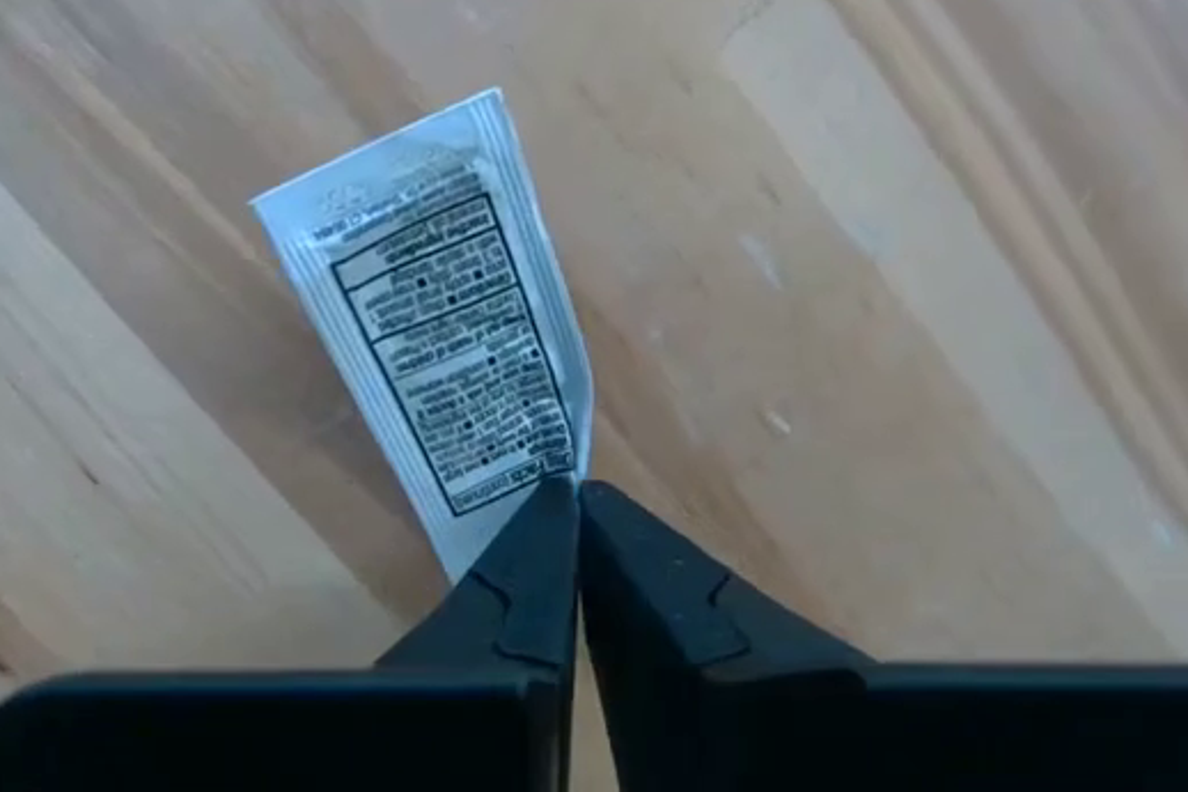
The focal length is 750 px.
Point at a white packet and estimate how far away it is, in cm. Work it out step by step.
Location: (404, 228)
Edges: (352, 391), (563, 285)
Size in the image = √((563 - 352)² + (391 - 285)²) = 236 px
Physical size ≈ 3.2 cm
Distance = focal length × physical size / size in the image = 750 × 3.2 / 236 = 10.2 cm
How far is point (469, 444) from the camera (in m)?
0.106
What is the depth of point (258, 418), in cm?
11.9
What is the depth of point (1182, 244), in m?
0.121
